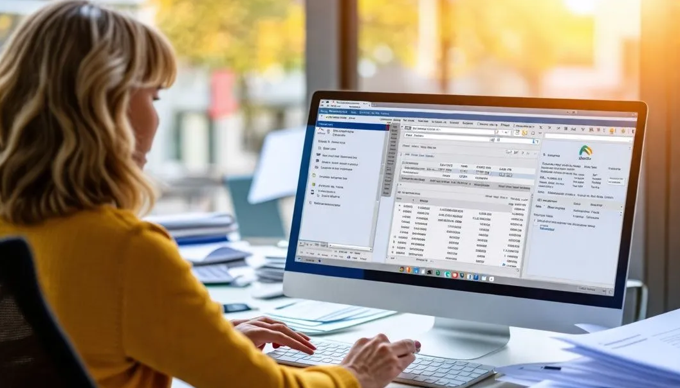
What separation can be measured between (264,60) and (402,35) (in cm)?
191

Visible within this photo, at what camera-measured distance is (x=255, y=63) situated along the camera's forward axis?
8896 millimetres

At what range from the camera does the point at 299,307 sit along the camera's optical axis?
178 centimetres

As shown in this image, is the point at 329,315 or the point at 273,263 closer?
the point at 329,315

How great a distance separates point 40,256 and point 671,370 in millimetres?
778

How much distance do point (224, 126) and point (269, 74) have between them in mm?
812

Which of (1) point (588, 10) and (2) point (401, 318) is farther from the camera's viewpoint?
(1) point (588, 10)

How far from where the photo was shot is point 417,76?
7.47m

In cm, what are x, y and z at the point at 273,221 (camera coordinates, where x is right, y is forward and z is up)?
(-22, 292, -9)

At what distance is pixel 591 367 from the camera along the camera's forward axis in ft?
3.80

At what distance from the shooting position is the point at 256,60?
29.1 feet

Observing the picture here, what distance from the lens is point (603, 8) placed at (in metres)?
3.21

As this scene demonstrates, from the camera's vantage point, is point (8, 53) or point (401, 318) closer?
point (8, 53)

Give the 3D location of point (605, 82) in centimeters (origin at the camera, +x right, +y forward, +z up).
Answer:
(112, 380, 47)

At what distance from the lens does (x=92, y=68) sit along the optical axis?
109 cm

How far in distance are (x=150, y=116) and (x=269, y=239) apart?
1.51m

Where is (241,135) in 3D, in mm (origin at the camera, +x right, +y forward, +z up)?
(-1040, 9447, 621)

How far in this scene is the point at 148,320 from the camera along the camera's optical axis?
1.05 meters

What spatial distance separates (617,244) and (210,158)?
8.06 metres

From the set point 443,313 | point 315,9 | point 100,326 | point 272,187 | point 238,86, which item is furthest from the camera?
point 238,86

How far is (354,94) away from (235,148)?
785 centimetres

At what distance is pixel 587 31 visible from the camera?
4.04 m

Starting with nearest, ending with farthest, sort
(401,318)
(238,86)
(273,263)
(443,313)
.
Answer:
(443,313), (401,318), (273,263), (238,86)
